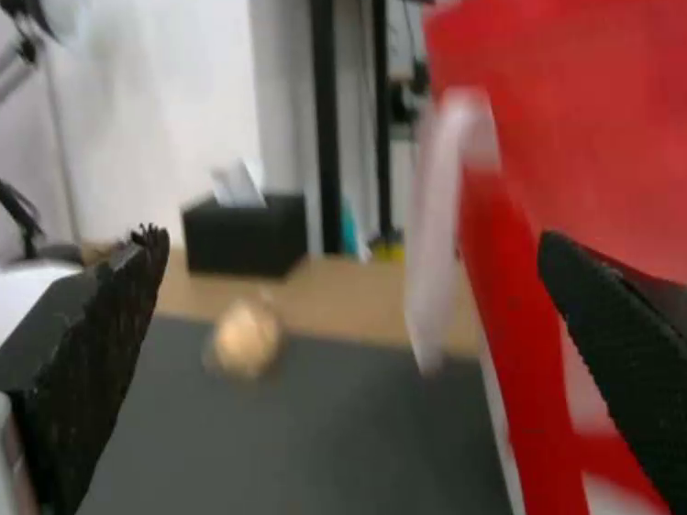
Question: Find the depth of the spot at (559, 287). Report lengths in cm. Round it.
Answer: 12cm

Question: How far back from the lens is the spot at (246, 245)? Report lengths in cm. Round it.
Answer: 77cm

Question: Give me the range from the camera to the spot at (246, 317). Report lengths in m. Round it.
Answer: 0.54m

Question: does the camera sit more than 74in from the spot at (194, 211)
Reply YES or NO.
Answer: NO

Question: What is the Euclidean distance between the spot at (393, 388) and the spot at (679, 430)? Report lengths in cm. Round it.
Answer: 44cm

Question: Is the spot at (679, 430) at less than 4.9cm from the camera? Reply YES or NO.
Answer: NO

